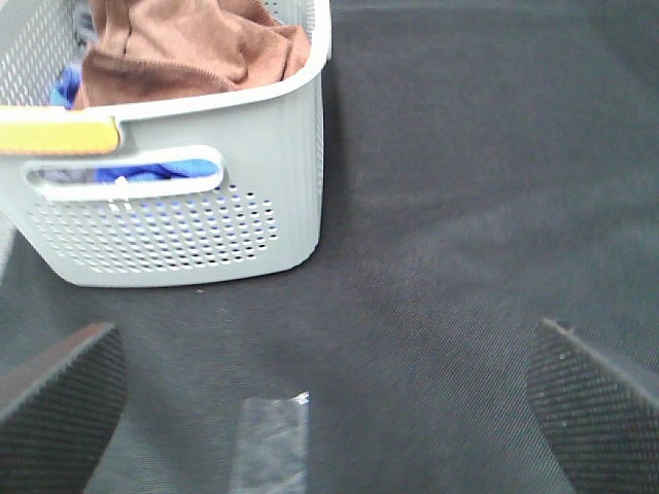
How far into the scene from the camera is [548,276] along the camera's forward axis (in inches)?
16.69

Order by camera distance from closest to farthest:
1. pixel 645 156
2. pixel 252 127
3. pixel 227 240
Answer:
pixel 252 127 → pixel 227 240 → pixel 645 156

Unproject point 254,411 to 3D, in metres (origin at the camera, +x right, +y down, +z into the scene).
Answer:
(-0.052, 0.133, 0.364)

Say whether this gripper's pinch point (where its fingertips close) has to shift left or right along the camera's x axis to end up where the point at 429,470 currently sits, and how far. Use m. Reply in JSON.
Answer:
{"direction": "right", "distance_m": 0.067}

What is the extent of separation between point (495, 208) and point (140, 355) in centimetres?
33.2

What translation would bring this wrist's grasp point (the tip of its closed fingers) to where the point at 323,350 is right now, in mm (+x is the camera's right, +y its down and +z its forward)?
(-3, 65, 270)

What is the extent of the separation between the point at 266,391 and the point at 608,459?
1.003 ft

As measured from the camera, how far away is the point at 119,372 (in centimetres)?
11.8

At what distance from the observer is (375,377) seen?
0.375 meters

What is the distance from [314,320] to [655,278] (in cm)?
27.9

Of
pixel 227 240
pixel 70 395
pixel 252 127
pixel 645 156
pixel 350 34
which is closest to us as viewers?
pixel 70 395

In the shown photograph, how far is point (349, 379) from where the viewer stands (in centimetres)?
37.5

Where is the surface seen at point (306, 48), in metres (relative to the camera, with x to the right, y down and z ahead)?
(-0.022, -0.181, 0.525)

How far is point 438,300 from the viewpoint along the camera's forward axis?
41.4 cm

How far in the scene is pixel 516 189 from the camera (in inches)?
19.20

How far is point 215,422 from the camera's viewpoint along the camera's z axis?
36.0cm

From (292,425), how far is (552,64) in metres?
0.515

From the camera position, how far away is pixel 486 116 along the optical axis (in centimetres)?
55.9

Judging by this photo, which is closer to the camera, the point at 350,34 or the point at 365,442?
the point at 365,442

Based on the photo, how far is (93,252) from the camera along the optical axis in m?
0.385

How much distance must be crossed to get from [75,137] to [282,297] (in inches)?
8.08

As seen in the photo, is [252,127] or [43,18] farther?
[43,18]

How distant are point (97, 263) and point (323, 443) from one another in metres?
0.218

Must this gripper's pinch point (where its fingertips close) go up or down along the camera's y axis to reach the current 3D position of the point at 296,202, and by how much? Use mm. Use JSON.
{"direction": "up", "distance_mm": 48}

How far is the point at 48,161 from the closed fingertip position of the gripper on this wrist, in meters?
0.255

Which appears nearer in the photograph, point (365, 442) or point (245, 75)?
point (365, 442)

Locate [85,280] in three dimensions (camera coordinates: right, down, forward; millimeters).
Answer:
(-198, 46, 420)
